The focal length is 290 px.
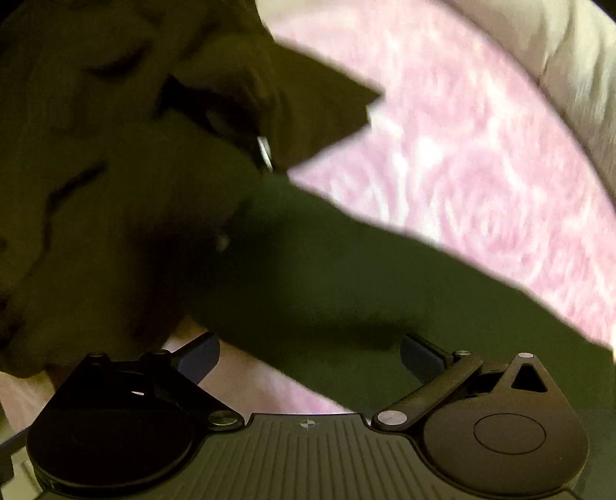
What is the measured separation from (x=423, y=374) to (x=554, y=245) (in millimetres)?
174

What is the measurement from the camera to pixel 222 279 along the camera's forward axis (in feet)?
0.49

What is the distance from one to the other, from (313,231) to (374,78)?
0.13 m

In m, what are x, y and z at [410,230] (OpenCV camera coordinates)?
(0.058, -0.021, 0.159)

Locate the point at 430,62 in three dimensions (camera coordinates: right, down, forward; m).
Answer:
(0.103, -0.176, 0.183)

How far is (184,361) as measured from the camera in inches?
3.57

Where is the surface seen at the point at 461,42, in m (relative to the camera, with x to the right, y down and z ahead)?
(0.152, -0.227, 0.191)

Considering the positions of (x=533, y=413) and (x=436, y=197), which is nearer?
(x=533, y=413)

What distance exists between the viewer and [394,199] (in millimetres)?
162

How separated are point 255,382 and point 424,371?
0.09m

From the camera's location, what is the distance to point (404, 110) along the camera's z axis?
17.3 centimetres

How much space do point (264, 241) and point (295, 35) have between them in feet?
0.60

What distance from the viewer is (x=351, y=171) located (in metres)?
0.16

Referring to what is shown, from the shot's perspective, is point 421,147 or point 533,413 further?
point 421,147

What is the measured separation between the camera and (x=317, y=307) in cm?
14.6

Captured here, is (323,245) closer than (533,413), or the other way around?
(533,413)

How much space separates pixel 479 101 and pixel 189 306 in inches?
10.50

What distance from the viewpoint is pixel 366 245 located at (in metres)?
0.15

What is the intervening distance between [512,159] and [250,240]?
207 millimetres

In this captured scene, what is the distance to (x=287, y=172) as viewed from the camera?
6.27 inches

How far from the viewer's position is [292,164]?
6.19 inches
